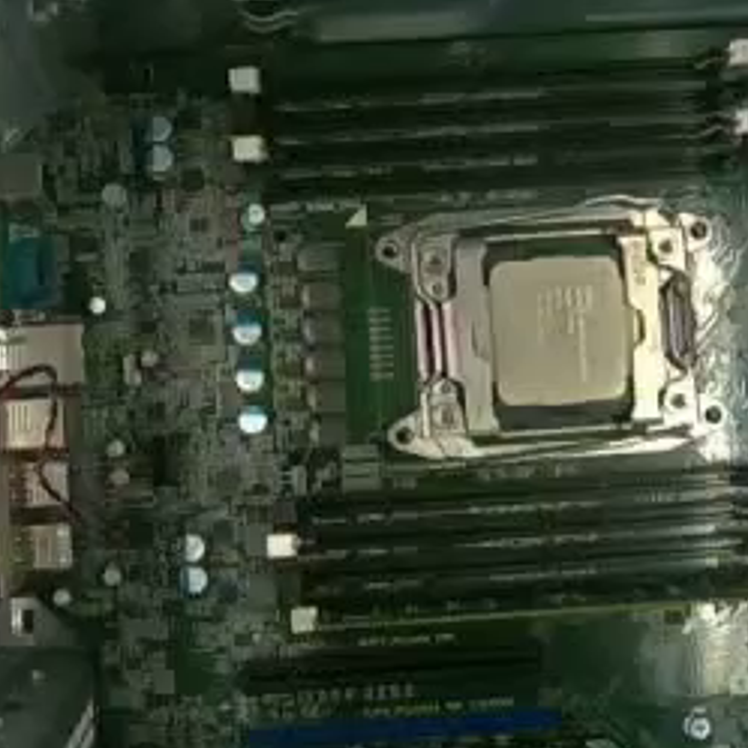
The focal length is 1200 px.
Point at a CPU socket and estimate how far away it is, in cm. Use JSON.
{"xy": [551, 313], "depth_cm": 35.2}
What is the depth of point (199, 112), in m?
0.36
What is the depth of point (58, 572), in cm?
34.8
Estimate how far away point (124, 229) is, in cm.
35.8
